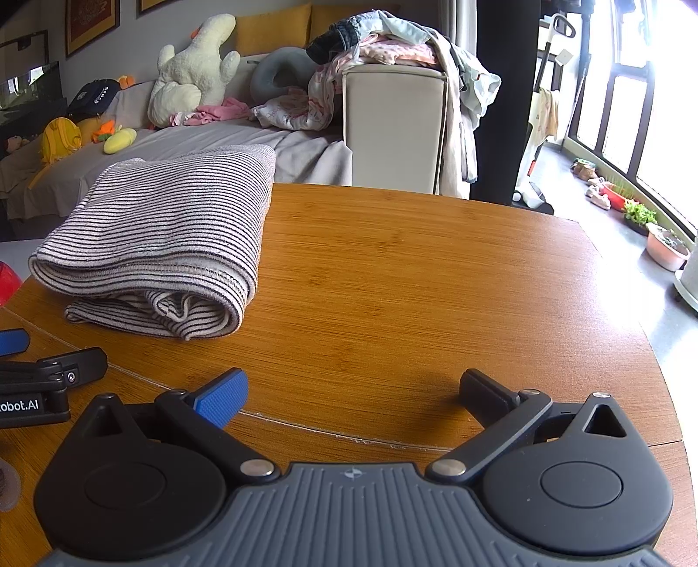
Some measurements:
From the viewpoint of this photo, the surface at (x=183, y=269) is 6.0 inches away.
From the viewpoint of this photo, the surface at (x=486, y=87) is 31.2 inches away.
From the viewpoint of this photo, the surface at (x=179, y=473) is 2.0 inches away.
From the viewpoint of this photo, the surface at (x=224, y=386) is 4.2 inches away.
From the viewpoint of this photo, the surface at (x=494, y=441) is 2.5 inches away.
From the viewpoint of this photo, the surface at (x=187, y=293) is 5.9 inches away.
